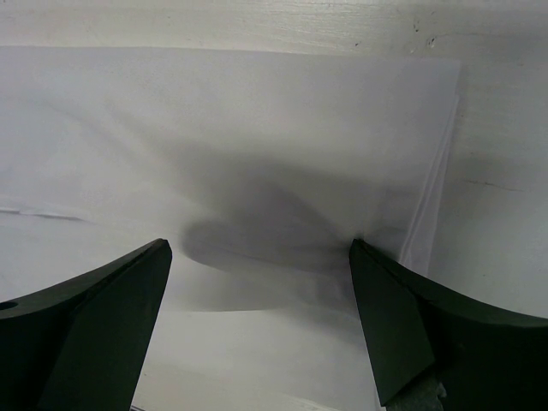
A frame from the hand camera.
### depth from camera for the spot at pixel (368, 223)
6 in.

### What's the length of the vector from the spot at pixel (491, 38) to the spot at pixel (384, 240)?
3 in.

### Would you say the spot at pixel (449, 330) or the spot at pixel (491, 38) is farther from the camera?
The spot at pixel (491, 38).

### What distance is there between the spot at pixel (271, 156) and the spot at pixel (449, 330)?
4 in.

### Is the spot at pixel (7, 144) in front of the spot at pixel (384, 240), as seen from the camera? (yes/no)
No.

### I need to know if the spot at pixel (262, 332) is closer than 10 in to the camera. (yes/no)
Yes.

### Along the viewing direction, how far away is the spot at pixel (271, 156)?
6 in.

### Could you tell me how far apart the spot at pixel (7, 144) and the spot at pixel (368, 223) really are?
8 in.

